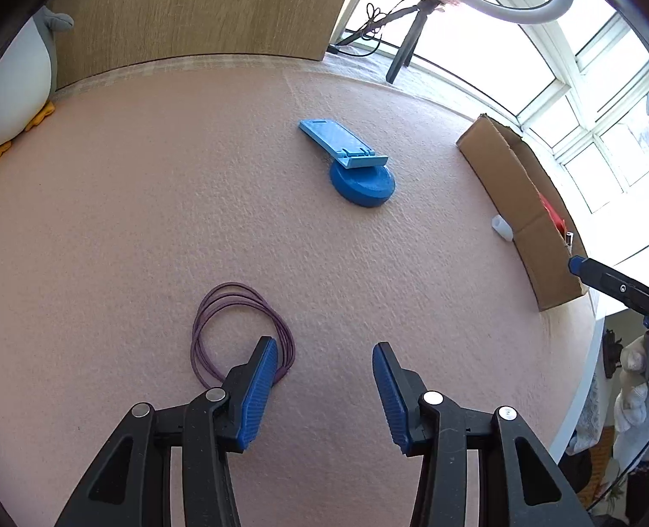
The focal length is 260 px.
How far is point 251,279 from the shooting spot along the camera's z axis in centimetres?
13.4

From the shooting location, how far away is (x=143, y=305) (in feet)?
0.352

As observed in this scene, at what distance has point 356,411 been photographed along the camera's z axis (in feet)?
0.403

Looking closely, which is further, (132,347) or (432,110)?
(432,110)

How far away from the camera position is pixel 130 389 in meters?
0.088

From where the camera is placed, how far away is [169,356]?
0.338ft

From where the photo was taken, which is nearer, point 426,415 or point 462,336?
point 426,415

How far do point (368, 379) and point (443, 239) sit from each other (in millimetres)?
134

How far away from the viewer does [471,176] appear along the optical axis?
0.919 feet

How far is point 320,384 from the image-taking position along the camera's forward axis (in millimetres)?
123

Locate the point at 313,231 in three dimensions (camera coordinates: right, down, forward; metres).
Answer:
(-0.007, -0.019, 0.160)

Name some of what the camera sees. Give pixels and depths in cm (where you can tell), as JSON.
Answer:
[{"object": "blue phone stand", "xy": [354, 166], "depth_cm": 16.9}, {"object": "purple coiled cord", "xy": [239, 327]}, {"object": "pink felt table cover", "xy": [154, 224], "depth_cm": 12.5}]

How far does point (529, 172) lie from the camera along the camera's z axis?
1.091ft

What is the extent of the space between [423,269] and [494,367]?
0.105m

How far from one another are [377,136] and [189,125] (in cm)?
17.2

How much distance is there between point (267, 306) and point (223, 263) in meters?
0.033

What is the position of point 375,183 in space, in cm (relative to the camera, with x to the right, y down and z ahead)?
(3.6, -5.7, 18.0)

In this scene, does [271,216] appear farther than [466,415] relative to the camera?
Yes
